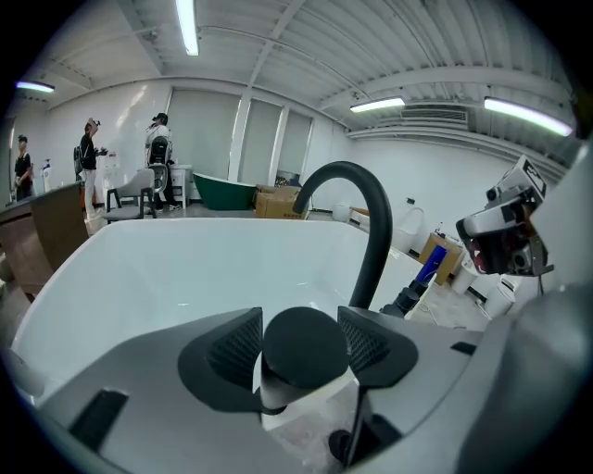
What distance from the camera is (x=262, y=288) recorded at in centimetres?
80.5

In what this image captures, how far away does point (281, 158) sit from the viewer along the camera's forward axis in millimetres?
3236

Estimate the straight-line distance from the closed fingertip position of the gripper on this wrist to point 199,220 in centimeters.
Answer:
64.5

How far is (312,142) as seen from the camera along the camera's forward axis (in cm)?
324.2

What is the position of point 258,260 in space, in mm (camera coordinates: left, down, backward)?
(220, 125, -753)

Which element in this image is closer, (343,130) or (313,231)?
(313,231)

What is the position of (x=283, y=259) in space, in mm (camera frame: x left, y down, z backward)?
(90, 132, -845)

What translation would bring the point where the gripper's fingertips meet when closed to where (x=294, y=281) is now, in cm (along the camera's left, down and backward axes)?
(3.9, 25.0, -83.2)

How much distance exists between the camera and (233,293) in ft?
2.303

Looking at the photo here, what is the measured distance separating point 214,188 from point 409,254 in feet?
13.136

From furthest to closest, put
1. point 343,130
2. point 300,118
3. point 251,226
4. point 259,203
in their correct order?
1. point 343,130
2. point 300,118
3. point 259,203
4. point 251,226

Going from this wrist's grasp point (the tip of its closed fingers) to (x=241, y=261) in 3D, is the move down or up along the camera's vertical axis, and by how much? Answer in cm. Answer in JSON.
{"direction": "down", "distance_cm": 7.0}

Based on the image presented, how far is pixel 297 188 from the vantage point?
243.2 centimetres

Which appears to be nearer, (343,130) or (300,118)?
(300,118)

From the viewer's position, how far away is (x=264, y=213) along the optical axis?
6.989 ft

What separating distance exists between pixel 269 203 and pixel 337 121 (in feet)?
10.357

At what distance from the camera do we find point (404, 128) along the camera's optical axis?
79.65 inches

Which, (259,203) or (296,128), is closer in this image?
(259,203)

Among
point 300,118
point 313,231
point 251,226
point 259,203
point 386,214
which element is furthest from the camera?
point 300,118

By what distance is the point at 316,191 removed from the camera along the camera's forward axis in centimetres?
392.1

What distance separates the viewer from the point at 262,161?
10.145 ft

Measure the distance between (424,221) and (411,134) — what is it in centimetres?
196.6

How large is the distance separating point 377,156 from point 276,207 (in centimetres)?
307.7

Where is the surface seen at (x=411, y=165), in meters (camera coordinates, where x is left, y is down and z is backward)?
(-2.501, -1.616, -2.391)

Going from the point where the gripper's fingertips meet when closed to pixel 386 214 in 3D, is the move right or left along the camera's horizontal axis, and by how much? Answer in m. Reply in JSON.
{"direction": "right", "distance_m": 0.084}

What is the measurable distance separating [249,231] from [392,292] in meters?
0.856

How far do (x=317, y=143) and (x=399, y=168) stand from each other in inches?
85.01
